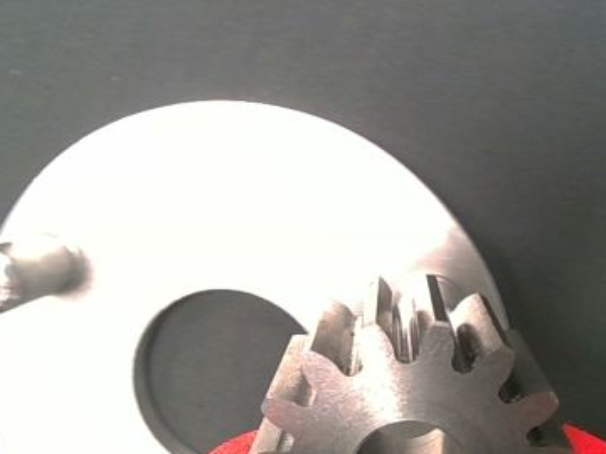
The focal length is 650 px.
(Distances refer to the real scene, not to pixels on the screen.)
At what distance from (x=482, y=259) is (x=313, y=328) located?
0.07 meters

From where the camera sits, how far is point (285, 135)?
0.15 meters

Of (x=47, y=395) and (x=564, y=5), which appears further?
(x=47, y=395)

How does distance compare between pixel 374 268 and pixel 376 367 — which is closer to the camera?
pixel 376 367

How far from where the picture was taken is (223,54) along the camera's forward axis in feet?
0.51

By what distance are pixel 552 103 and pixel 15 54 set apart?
4.95 inches

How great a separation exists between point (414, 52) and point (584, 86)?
0.123ft

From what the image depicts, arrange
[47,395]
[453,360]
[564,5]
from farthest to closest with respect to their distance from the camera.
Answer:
[47,395]
[564,5]
[453,360]

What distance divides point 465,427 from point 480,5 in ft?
0.33

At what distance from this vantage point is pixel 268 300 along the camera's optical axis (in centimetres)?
15.0

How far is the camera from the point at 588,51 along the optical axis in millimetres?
139

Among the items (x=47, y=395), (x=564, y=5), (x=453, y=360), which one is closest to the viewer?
(x=453, y=360)

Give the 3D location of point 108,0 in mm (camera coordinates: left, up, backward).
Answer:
(44, 52, -159)

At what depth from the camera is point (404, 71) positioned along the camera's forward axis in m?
0.15

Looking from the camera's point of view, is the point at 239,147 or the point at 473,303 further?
the point at 239,147

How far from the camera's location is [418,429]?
95 mm

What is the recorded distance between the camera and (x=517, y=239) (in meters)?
0.14

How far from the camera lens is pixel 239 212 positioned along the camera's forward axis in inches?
5.87

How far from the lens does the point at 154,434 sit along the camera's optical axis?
0.16 meters

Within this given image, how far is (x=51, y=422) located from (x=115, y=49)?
9.4 centimetres

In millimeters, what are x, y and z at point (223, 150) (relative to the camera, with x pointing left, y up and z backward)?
(17, 17, -149)

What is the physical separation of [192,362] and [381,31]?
0.297 ft

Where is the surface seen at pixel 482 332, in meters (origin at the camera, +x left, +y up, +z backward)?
(-0.023, -0.014, -0.081)
